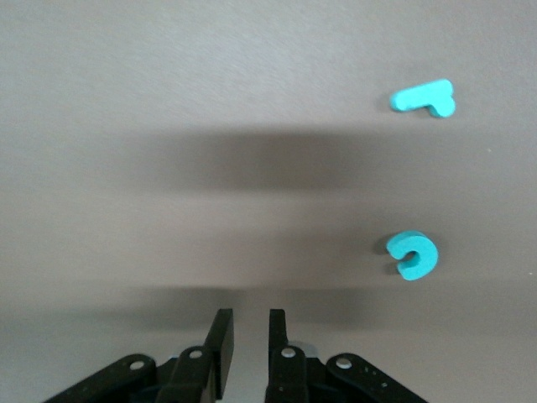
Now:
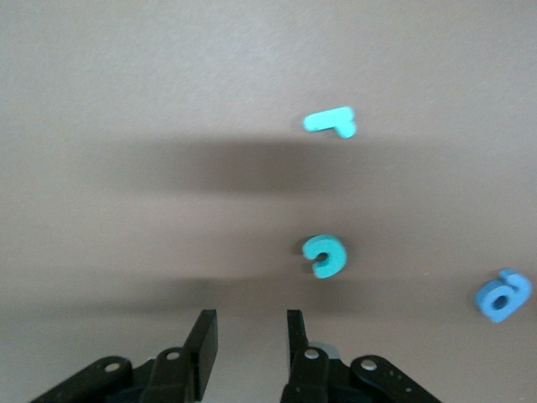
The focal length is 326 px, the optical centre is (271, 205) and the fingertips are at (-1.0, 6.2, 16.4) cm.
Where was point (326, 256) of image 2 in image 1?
[414, 255]
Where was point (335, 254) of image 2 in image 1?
[425, 253]
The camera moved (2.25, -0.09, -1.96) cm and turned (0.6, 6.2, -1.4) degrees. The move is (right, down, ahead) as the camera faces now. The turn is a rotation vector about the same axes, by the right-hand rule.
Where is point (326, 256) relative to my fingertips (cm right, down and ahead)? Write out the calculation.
In image 1: (414, 255)
Lens distortion: small
With the camera's turn undone = (414, 255) rotated by (-0.6, -6.2, 1.4) degrees = (373, 259)
Shift in x = 373 - 326 = 47 px
Pixels from centre = 373 - 271 = 102 px
Depth = (focal length * move right - pixels from centre * move ahead) / shift = (326 * 2.25 - 102 * (-1.96)) / 47 = (733.5 - (-199.92)) / 47 = 933.42 / 47 = 19.9 cm
Right of the camera = (x - centre x) * depth / focal length = (326 - 271) * 19.9 / 326 = 3.4 cm
Down from the camera = (y - centre y) * depth / focal length = (256 - 205) * 19.9 / 326 = 3.1 cm
Offset = (right, down, depth) - fingertips = (3.4, 3.1, 19.9) - (-1.0, 6.2, 16.4) = (4.4, -3.1, 3.5) cm
Would closing now pinch that exact spot? no
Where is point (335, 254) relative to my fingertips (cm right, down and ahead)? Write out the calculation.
In image 1: (425, 253)
Lens distortion: small
With the camera's turn undone = (425, 253) rotated by (-0.6, -6.2, 1.4) degrees = (383, 258)
Shift in x = 383 - 335 = 48 px
Pixels from centre = 383 - 271 = 112 px
Depth = (focal length * move right - pixels from centre * move ahead) / shift = (326 * 2.25 - 112 * (-1.96)) / 48 = (733.5 - (-219.52)) / 48 = 953.02 / 48 = 19.9 cm
Right of the camera = (x - centre x) * depth / focal length = (335 - 271) * 19.9 / 326 = 3.9 cm
Down from the camera = (y - centre y) * depth / focal length = (254 - 205) * 19.9 / 326 = 3.0 cm
Offset = (right, down, depth) - fingertips = (3.9, 3.0, 19.9) - (-1.0, 6.2, 16.4) = (4.9, -3.2, 3.5) cm
Would closing now pinch that exact spot? no
